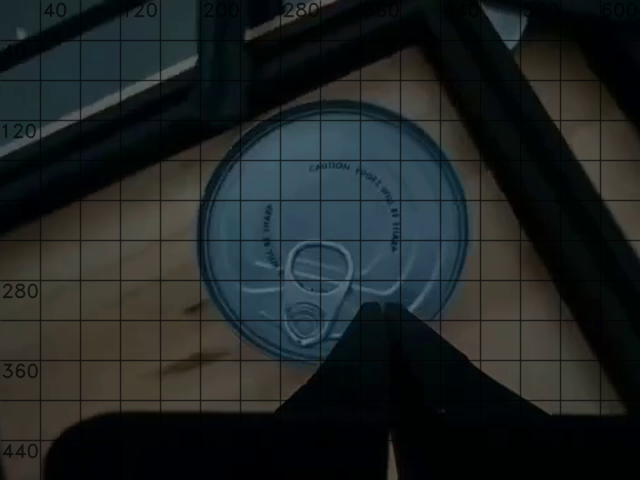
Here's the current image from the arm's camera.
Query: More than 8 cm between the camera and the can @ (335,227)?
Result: Yes.
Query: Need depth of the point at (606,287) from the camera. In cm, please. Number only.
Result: 14.3
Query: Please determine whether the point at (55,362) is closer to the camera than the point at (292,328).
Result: No.
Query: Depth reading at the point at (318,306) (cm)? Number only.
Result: 12.3
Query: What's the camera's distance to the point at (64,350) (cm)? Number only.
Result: 18.3
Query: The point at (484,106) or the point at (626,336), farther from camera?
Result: point at (484,106)
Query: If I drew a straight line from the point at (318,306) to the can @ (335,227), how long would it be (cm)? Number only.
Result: 2.3
